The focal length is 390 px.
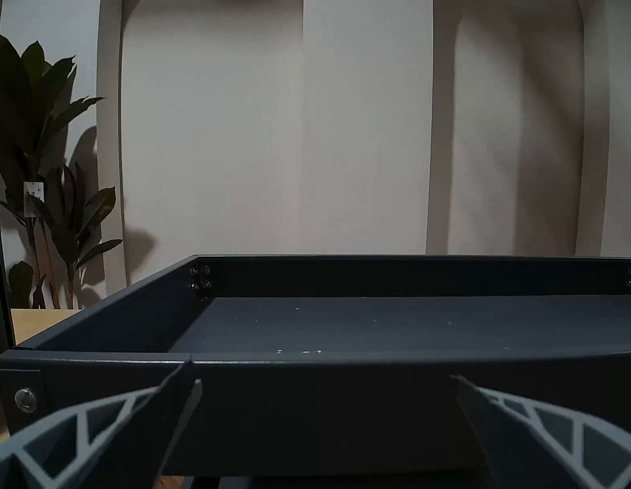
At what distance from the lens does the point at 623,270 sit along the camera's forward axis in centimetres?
52.0

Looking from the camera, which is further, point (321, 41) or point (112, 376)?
point (321, 41)

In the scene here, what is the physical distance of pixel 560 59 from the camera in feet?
5.422

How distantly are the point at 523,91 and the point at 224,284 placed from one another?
5.666 feet

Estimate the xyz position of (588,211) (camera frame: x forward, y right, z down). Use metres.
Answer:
(1.623, 1.225, -0.161)

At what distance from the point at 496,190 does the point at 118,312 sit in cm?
174.7

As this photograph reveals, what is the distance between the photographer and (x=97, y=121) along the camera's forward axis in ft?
4.887

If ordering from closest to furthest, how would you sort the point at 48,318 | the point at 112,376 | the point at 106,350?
1. the point at 112,376
2. the point at 106,350
3. the point at 48,318

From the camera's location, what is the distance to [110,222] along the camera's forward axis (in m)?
1.617

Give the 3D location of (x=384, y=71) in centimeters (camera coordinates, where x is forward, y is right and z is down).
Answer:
(147.1, 25.7, -65.9)

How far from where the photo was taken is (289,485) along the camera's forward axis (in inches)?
18.49

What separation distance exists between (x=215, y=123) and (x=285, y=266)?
1.339 meters

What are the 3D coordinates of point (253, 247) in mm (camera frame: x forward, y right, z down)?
(1720, -276, 8)

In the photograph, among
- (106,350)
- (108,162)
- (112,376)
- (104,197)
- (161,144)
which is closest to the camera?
(112,376)

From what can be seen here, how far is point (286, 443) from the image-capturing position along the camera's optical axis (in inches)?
6.62

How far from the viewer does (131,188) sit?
66.81 inches

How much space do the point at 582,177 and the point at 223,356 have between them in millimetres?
2014

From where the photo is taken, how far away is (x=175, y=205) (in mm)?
1706

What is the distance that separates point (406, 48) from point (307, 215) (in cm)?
73.8

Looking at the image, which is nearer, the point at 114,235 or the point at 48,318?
the point at 48,318

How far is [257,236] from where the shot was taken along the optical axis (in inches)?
67.50

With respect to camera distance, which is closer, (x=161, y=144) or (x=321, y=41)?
(x=321, y=41)

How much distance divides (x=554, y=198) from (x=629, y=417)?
1.820 meters
